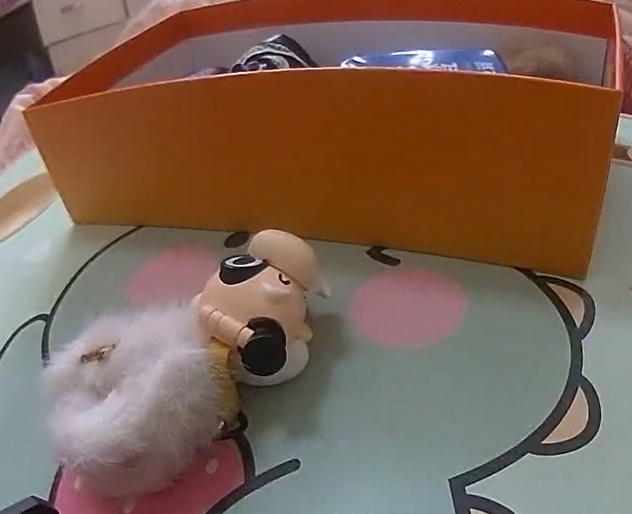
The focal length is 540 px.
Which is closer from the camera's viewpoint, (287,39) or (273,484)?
(273,484)

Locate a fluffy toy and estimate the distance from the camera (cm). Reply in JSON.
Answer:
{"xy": [140, 396], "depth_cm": 11.7}

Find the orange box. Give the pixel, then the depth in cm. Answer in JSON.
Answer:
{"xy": [331, 163], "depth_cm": 17.3}

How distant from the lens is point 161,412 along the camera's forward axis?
114mm

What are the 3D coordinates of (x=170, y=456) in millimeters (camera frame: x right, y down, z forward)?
(-37, 45, 119)

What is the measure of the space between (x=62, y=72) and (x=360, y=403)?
5.435 ft

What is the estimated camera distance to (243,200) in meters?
0.200

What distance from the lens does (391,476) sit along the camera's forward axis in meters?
0.120

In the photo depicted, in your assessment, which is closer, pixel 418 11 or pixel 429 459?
pixel 429 459

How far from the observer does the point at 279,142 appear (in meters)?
0.176

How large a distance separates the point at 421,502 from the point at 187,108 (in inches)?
5.70

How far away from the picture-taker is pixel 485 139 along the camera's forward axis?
0.144 m

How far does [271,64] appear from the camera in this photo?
23.1 cm

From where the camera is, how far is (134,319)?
0.138 m

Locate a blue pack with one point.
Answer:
(422, 57)

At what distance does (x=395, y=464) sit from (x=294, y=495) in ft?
0.085

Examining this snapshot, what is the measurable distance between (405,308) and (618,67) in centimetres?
9.9

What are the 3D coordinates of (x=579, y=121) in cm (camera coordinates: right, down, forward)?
(6.6, -3.9, 12.8)

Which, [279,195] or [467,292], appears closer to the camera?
[467,292]

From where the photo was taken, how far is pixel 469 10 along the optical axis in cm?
23.4
